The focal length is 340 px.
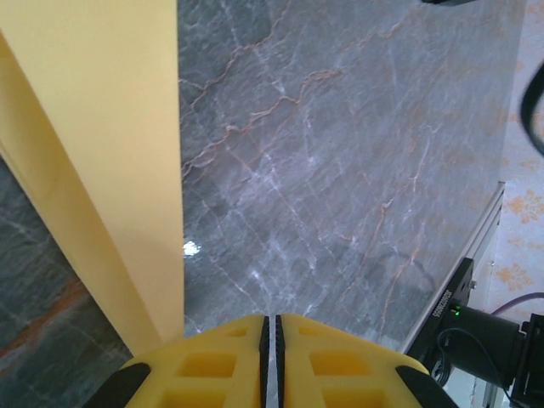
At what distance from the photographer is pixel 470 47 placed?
25.9 centimetres

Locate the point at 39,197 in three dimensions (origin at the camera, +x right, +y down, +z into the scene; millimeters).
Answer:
(-44, -1, 64)

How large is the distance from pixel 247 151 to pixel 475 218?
0.400m

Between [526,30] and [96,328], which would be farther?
[526,30]

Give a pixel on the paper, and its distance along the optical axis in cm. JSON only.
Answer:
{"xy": [101, 153], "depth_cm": 7.1}

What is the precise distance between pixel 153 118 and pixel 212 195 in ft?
0.094

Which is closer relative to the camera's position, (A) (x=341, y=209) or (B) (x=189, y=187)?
(B) (x=189, y=187)

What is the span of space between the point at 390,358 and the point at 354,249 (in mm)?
110

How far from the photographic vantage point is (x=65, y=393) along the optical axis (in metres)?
0.076

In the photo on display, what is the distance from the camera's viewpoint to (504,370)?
29.0 cm

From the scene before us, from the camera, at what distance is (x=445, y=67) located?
0.226 meters

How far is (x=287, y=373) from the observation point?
61 mm

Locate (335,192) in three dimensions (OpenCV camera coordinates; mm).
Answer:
(30, -5, 148)

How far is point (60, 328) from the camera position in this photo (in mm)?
73

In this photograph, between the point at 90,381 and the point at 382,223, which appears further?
the point at 382,223

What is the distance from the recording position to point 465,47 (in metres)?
0.250

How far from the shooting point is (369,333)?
0.700 ft
